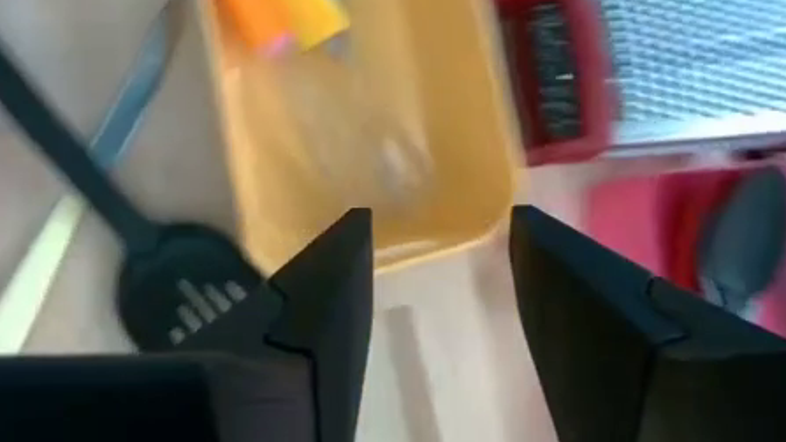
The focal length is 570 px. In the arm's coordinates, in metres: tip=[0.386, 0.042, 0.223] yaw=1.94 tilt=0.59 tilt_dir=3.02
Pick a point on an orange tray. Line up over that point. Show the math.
Orange tray: at (356, 55)
Going straight down, the gripper lands at: (293, 230)
Gap right in the image ≈ 0.034 m
Gap up in the image ≈ 0.107 m
Image right, in the arm's axes = (cos(yaw), sin(yaw)) = (cos(1.94), sin(1.94)) = (-0.361, 0.933)
Image up, in the arm's axes = (-sin(yaw), cos(yaw)) = (-0.933, -0.361)
Move = gap right · image right + gap up · image up = 0.034 · (-0.361, 0.933) + 0.107 · (-0.933, -0.361) = (-0.112, -0.007) m
Goal = tip + move = (0.386, 0.042) + (-0.112, -0.007) = (0.274, 0.035) m
Distance to move = √((-0.112)² + (-0.007)²) = 0.112 m
Lined up already (within 0.02 m)? 0.112 ≥ 0.02, so no
